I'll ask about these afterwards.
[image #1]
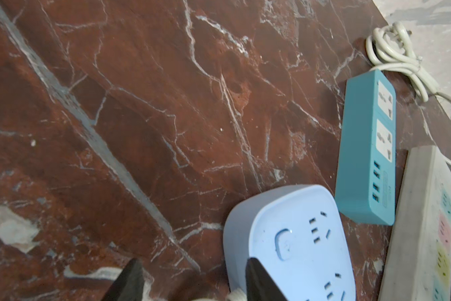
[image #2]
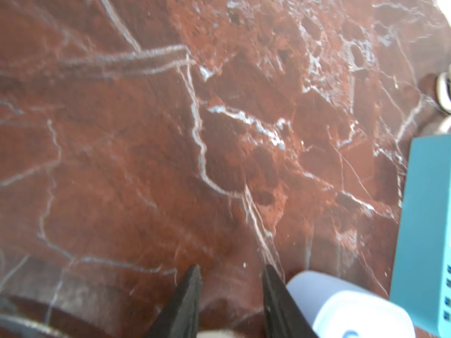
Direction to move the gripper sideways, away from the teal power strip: left.
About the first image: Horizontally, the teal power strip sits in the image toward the right.
